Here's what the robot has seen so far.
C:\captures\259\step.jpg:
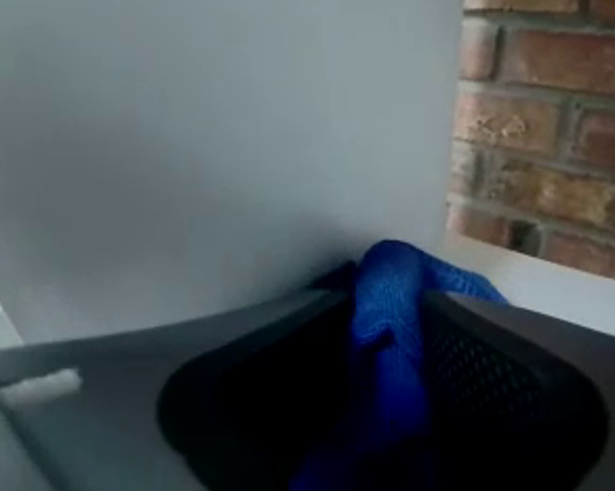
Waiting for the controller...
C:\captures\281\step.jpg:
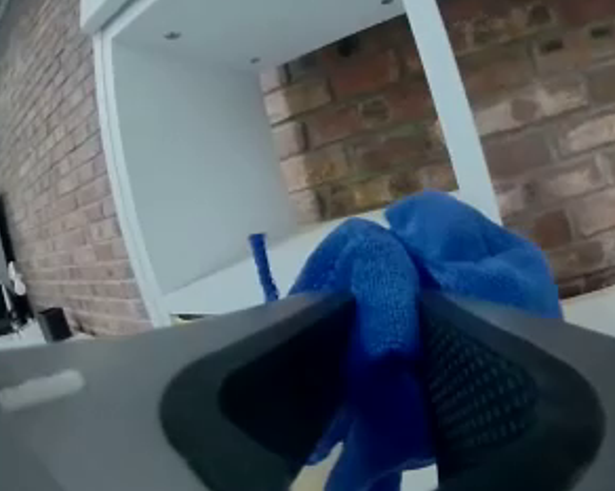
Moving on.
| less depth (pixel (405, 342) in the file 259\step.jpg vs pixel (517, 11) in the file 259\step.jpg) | pixel (405, 342) in the file 259\step.jpg |
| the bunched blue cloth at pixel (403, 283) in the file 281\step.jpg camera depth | 11 cm |
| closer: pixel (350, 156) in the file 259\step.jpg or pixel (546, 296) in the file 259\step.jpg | pixel (350, 156) in the file 259\step.jpg |
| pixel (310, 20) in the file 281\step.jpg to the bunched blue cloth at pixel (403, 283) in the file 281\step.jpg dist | 31 cm |
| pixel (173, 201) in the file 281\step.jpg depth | 31 cm |
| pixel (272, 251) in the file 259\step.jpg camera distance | 11 cm |
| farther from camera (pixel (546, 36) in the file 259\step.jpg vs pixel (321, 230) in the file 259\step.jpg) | pixel (546, 36) in the file 259\step.jpg |
